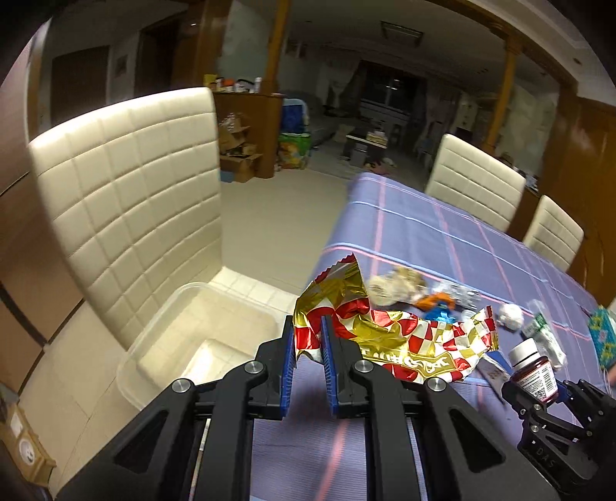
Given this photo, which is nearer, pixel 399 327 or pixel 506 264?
pixel 399 327

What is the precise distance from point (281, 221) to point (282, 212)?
12.3 centimetres

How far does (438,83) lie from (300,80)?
3.157 meters

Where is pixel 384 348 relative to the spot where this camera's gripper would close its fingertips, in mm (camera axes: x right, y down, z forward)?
(49, 22, 9)

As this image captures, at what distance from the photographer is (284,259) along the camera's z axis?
1.453 metres

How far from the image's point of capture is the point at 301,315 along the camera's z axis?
120 mm

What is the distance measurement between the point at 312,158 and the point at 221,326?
2.960 metres

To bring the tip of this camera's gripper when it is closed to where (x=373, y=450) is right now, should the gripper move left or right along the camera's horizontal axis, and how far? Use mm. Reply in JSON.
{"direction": "right", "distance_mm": 16}

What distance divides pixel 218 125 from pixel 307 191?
3.632 ft

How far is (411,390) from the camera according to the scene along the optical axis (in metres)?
0.067

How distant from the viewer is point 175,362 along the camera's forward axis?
0.411 metres

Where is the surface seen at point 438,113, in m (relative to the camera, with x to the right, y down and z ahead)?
(3.009, -3.404, 4.037)

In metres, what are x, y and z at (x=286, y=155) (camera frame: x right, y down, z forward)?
(-0.243, -1.181, 2.457)

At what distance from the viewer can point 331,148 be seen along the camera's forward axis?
3.598 m

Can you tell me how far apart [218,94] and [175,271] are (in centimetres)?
221.2

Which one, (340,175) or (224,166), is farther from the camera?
(340,175)

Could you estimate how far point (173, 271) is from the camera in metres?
0.472

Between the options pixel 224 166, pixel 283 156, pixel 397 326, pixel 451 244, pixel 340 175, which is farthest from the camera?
pixel 340 175

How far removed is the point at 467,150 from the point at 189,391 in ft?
3.066

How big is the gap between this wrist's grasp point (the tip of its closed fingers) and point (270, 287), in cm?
54.5

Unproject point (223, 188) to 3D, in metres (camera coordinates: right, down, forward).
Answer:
(-0.775, -0.674, 2.012)

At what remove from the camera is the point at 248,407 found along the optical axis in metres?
0.061

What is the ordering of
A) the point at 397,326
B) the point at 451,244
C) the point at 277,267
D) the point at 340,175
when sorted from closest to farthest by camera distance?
1. the point at 397,326
2. the point at 451,244
3. the point at 277,267
4. the point at 340,175

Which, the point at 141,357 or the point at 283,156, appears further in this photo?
the point at 283,156

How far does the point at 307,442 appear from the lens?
0.144 metres

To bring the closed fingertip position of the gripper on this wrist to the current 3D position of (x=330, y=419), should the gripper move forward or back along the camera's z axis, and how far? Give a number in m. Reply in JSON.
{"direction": "forward", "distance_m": 0.031}

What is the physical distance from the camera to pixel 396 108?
4656 mm
